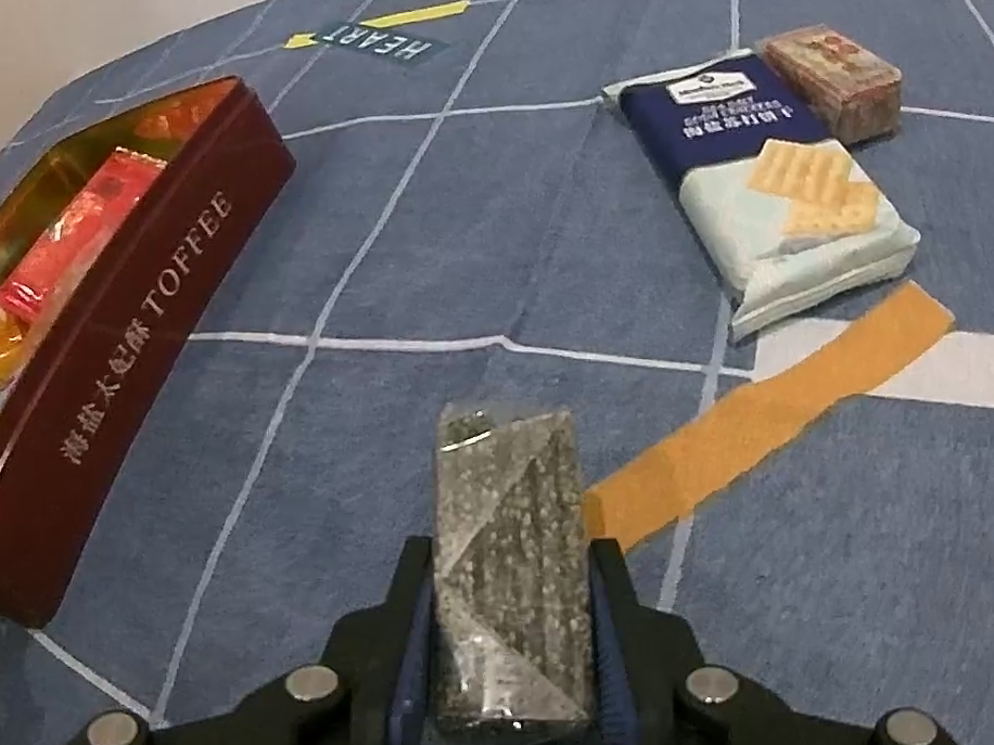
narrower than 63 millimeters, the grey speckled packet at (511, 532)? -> Yep
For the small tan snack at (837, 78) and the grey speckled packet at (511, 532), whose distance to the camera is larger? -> The small tan snack
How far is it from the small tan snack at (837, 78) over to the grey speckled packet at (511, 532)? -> Approx. 178 millimeters
